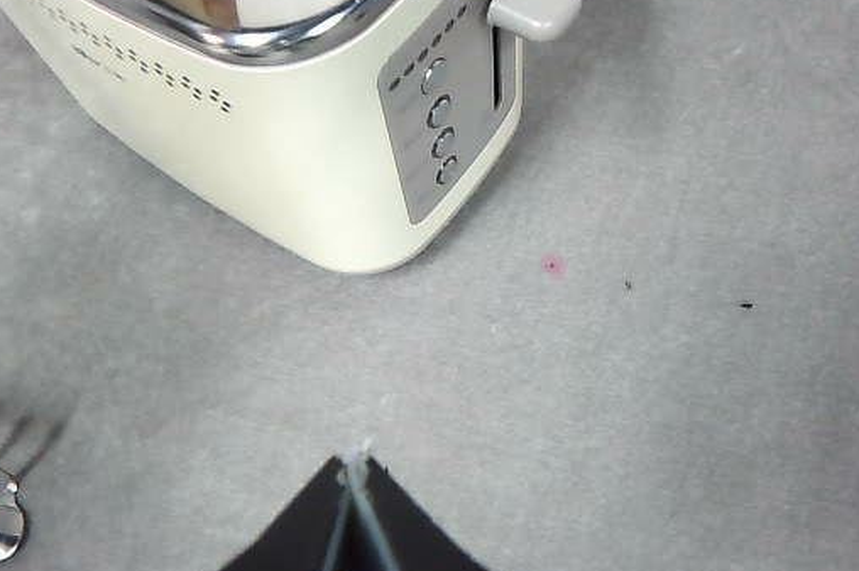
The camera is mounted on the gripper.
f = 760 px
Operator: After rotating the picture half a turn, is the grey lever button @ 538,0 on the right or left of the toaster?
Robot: left
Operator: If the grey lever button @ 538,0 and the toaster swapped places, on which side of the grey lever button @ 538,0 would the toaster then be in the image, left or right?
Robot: right
